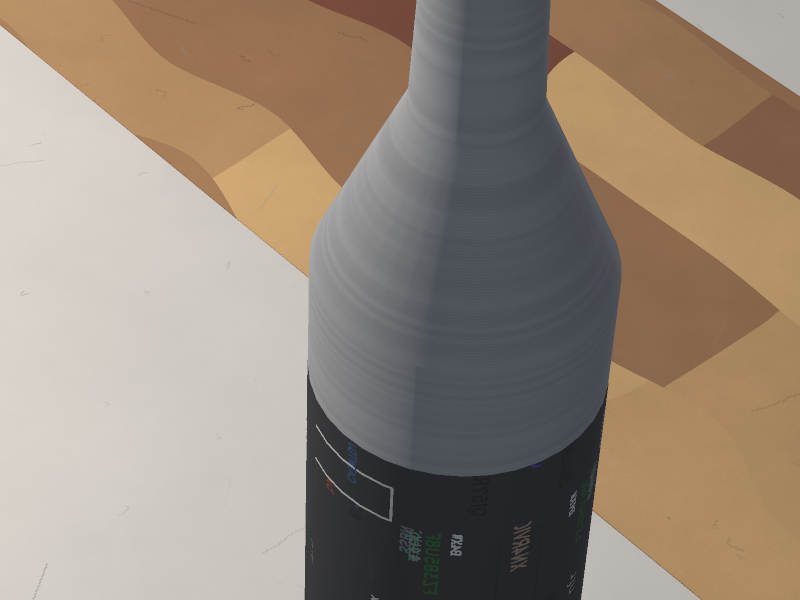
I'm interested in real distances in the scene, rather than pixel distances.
Between point (327, 467) and point (448, 560), the distance is four centimetres.
From where the picture was taken, point (448, 560) is about sixty-six centimetres away.
The distance from the camera to point (501, 99) is fifty-nine centimetres.
